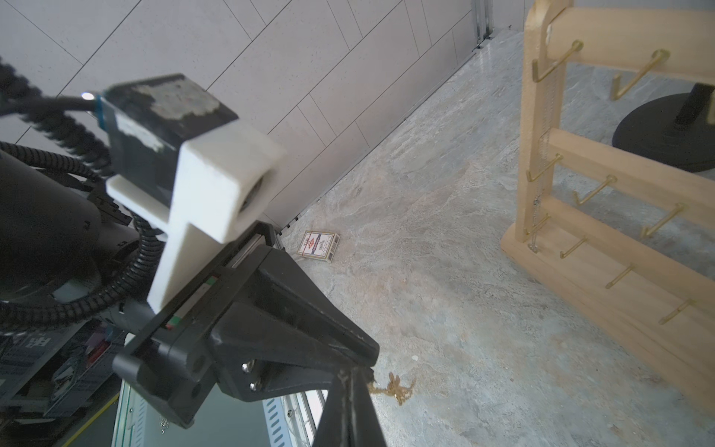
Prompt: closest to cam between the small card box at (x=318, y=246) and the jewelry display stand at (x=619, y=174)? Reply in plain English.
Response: The jewelry display stand is nearer.

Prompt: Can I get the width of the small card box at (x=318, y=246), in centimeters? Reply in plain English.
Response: The small card box at (x=318, y=246): about 6.1 cm.

